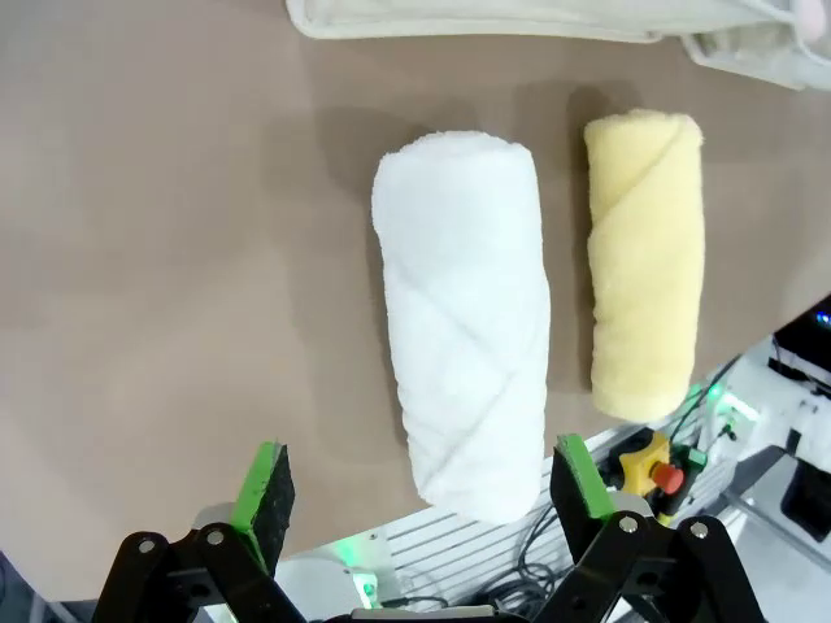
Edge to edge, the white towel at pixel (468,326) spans 8.5 centimeters.
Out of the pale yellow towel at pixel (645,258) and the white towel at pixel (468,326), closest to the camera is the white towel.
